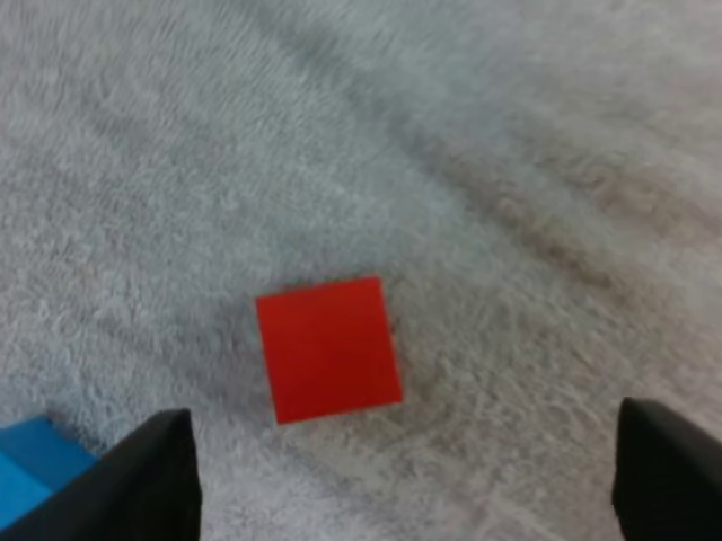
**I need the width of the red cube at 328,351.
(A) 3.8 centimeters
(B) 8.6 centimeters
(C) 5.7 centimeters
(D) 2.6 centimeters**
A

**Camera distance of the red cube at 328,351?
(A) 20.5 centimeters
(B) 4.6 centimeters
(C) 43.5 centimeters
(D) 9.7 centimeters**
A

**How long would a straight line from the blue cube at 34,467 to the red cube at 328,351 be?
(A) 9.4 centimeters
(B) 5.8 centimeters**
A

